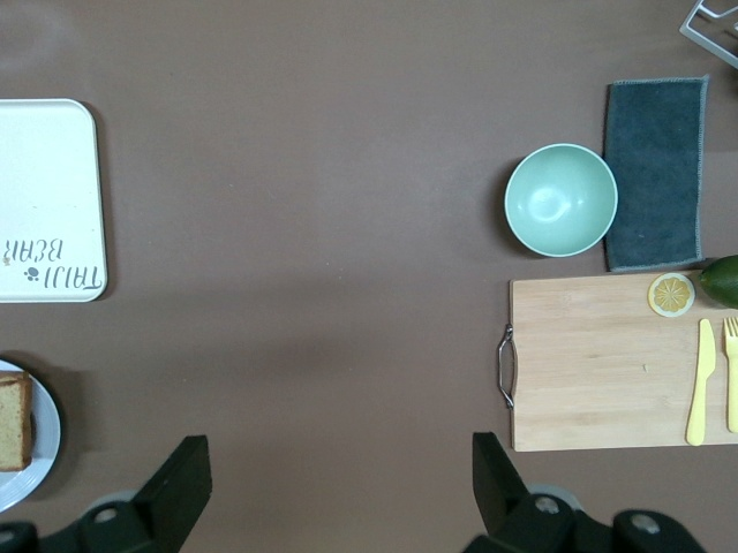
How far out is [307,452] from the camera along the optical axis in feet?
2.05

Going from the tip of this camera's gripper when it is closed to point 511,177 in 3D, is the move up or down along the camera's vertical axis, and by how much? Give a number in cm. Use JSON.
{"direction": "up", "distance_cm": 17.9}

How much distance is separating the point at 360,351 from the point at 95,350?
0.37 meters

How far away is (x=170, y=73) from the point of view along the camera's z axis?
574 mm

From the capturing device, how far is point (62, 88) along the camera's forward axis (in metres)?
0.58

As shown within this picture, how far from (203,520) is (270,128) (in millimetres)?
560

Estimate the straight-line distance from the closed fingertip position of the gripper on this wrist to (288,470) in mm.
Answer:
522

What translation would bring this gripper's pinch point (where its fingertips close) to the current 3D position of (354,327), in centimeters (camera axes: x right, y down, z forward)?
(-1.2, 0.7, 43.9)

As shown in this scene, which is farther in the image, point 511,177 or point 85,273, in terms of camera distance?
point 85,273

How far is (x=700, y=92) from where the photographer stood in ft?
1.82

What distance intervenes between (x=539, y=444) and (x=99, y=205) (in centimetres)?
67.3

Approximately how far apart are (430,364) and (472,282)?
0.12 meters

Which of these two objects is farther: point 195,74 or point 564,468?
point 564,468

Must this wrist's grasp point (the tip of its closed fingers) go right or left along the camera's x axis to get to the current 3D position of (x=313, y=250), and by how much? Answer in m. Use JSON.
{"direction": "left", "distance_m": 0.067}

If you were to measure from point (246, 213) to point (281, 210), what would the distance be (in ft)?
0.16

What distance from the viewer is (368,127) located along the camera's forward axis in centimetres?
57.5

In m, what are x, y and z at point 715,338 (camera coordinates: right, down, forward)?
(0.451, 0.079, 0.579)

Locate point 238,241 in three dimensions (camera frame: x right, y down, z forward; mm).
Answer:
(-178, -49, 595)

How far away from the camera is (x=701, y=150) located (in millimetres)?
563

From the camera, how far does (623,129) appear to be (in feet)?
1.85

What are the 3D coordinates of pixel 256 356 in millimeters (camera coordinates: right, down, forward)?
(-158, 107, 611)

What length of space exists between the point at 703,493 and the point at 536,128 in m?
0.55

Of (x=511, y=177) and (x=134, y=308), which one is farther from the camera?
(x=134, y=308)

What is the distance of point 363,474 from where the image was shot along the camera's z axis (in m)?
0.62

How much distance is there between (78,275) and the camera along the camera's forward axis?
603mm
